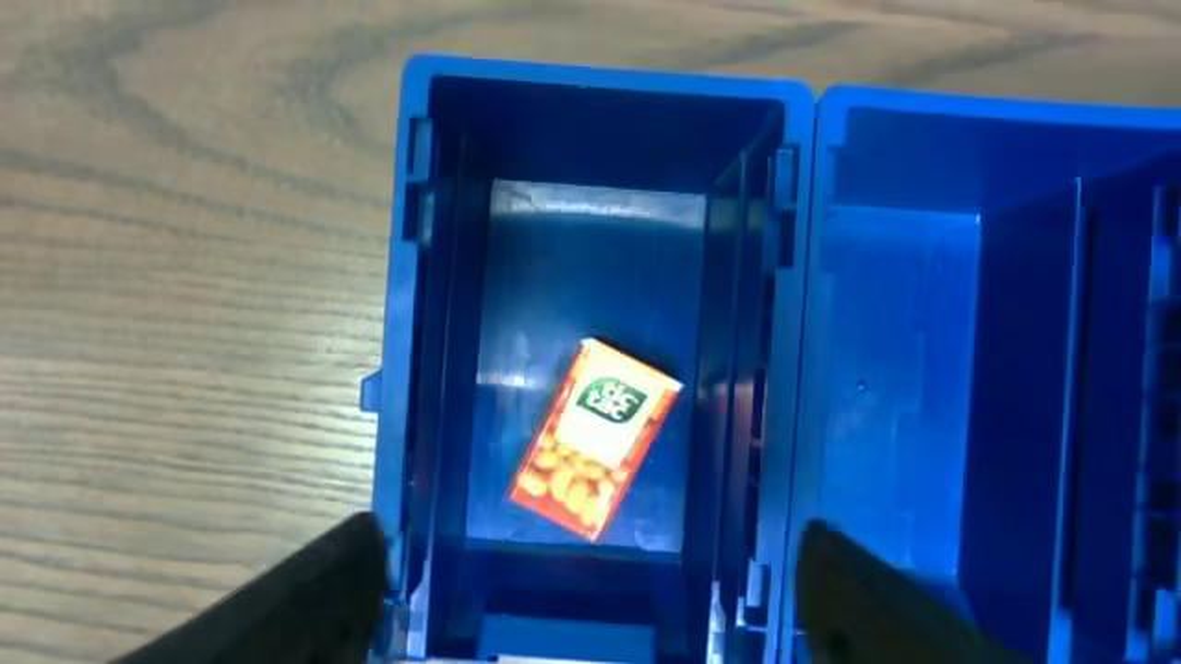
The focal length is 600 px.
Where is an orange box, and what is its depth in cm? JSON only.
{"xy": [617, 395], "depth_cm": 19.2}
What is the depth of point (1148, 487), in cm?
15.0
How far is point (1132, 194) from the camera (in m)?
0.157
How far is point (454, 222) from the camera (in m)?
0.170
